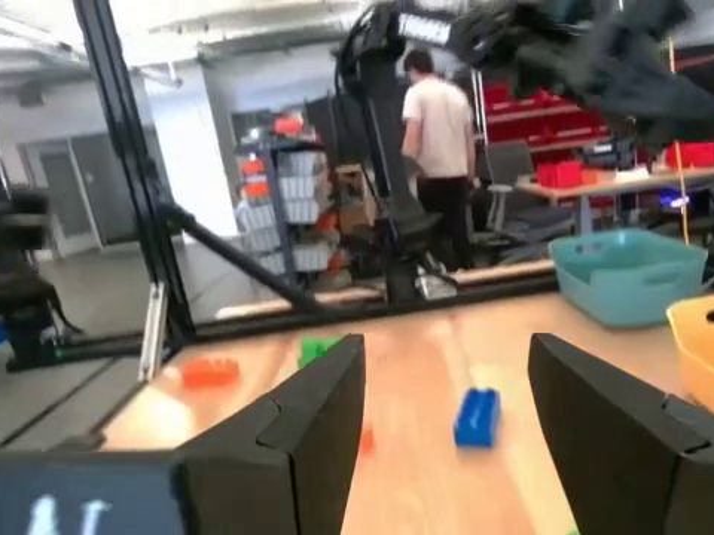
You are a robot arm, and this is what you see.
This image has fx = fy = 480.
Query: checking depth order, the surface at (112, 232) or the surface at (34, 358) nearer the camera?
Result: the surface at (34, 358)
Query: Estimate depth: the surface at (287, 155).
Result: roughly 2.80 metres
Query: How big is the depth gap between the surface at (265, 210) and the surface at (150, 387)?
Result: roughly 2.13 metres
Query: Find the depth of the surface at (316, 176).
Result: roughly 2.82 metres
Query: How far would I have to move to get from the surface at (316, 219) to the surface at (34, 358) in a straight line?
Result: roughly 2.08 metres
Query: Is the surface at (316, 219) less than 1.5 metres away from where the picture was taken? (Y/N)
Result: N
